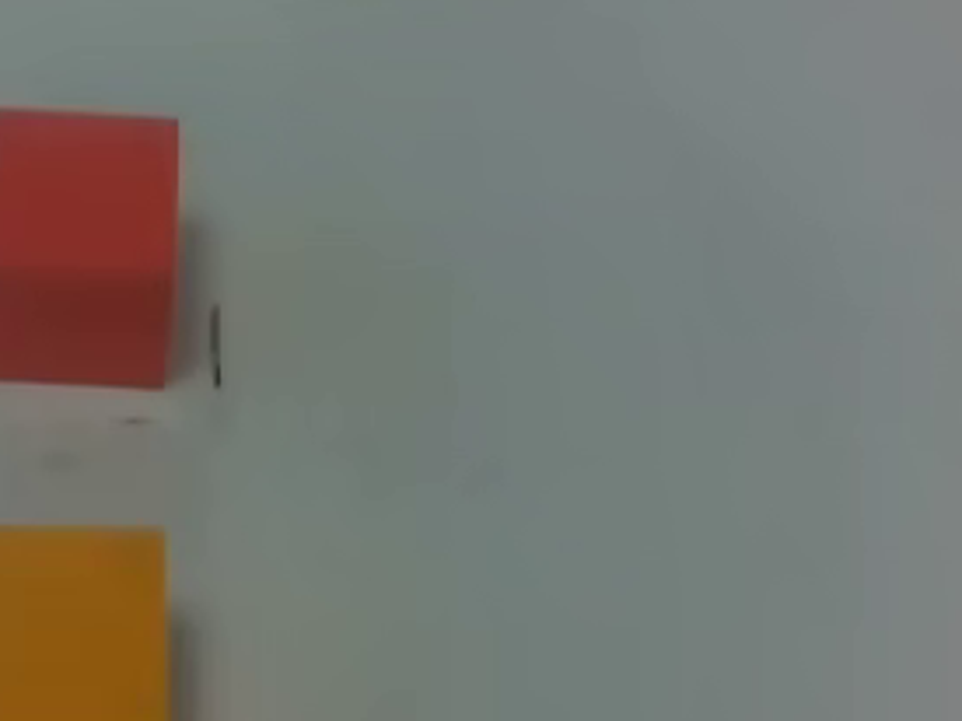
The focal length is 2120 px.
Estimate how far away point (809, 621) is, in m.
0.415
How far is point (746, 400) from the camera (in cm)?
44.9
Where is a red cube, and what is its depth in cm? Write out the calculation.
Location: (71, 264)
Edge pixels: (67, 384), (81, 115)
Size in pixels = sqrt((81 - 67)**2 + (384 - 115)**2) = 269 px
Real size ~ 5.5 cm
Distance from the camera = focal length * real size / size in pixels = 2120 * 5.5 / 269 = 43.3 cm
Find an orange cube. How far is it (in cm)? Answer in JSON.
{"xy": [47, 645], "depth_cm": 35.8}
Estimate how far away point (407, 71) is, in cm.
50.2
